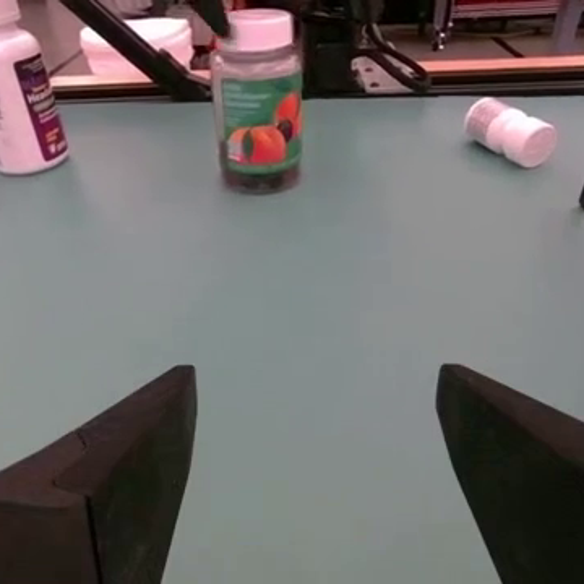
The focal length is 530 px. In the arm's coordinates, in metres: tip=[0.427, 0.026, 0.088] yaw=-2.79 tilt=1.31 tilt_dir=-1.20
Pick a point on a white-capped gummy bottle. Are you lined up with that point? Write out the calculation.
White-capped gummy bottle: pixel (258, 98)
Spot straight below the gripper: below the picture
Gap right in the picture ~ -0.015 m
Gap up in the picture ~ 0.269 m
Picture right, in the arm's axes = (cos(yaw), sin(yaw)) = (cos(-2.79), sin(-2.79)) = (-0.939, -0.344)
Picture up, in the arm's axes = (-sin(yaw), cos(yaw)) = (0.344, -0.939)
Move = gap right * picture right + gap up * picture up = -0.015 * (-0.939, -0.344) + 0.269 * (0.344, -0.939) = (0.107, -0.247) m
Goal = tip + move = (0.427, 0.026) + (0.107, -0.247) = (0.534, -0.221) m
Distance to move = sqrt(0.107**2 + (-0.247)**2) = 0.269 m
Lined up (within 0.02 m)? 0.269 >= 0.02, so no
